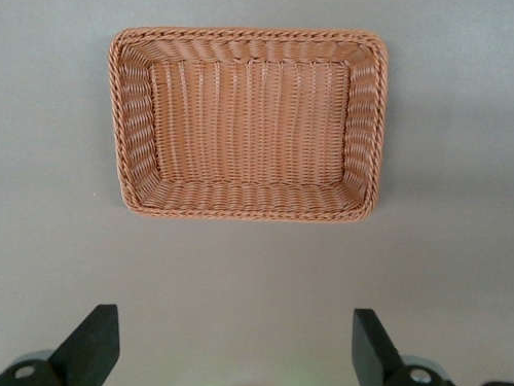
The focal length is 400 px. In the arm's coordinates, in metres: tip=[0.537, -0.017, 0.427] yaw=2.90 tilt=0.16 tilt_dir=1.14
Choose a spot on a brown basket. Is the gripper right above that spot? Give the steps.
Brown basket: at (248, 124)
Spot straight below the gripper: (262, 151)
Gap right in the picture ≈ -0.020 m
Gap up in the picture ≈ 0.040 m
Picture right, in the arm's axes = (cos(yaw), sin(yaw)) = (cos(2.90), sin(2.90)) = (-0.971, 0.239)
Picture up, in the arm's axes = (-sin(yaw), cos(yaw)) = (-0.239, -0.971)
Move = gap right × picture right + gap up × picture up = -0.020 × (-0.971, 0.239) + 0.040 × (-0.239, -0.971) = (0.010, -0.044) m
Target = tip + move = (0.537, -0.017) + (0.010, -0.044) = (0.547, -0.061) m
Distance to move = √(0.010² + (-0.044)²) = 0.045 m
Lined up (within 0.02 m)? 0.045 ≥ 0.02, so no
